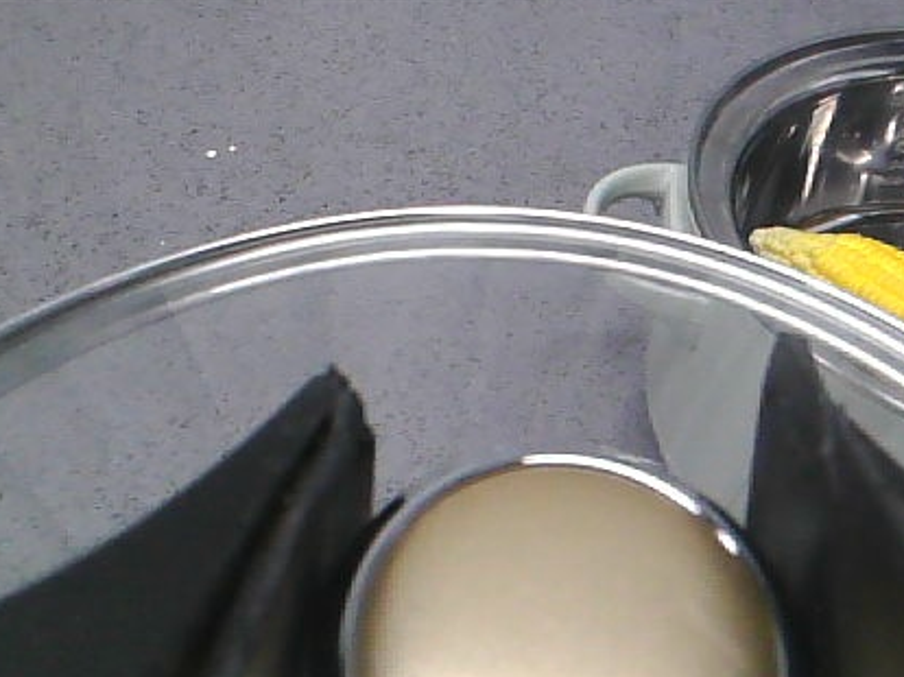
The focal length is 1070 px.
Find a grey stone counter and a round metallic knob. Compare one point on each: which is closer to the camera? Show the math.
Grey stone counter: pixel (212, 90), depth ≈ 64.5 cm
Round metallic knob: pixel (564, 630), depth ≈ 9.4 cm
Compare the depths: 9.4 < 64.5
Closer to the camera: round metallic knob
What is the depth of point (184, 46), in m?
0.681
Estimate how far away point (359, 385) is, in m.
0.423
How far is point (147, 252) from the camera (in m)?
0.530
